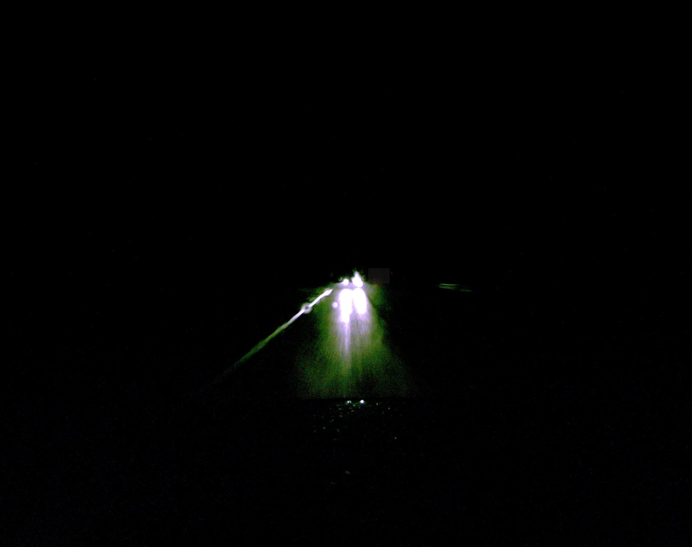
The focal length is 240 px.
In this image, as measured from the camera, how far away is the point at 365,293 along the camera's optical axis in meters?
20.8

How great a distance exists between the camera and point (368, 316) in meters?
9.58

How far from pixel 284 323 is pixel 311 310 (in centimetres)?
379

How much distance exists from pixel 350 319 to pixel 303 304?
4145 millimetres

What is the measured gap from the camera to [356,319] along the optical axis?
29.5 feet

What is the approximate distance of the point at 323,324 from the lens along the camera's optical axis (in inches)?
328

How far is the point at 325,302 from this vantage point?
14838mm

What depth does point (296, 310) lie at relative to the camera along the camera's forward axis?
10107mm

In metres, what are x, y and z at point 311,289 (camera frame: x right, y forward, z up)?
(-3.23, 21.70, -1.22)

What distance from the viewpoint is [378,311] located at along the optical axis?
1069 centimetres

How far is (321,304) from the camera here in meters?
13.8

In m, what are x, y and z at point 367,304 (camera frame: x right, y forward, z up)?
(1.09, 13.34, -1.54)

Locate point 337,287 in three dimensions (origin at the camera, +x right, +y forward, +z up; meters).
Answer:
(-1.19, 30.08, -1.43)

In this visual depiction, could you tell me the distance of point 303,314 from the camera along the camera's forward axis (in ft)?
33.5

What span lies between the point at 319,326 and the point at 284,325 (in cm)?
114

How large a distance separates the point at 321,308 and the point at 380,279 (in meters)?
29.3
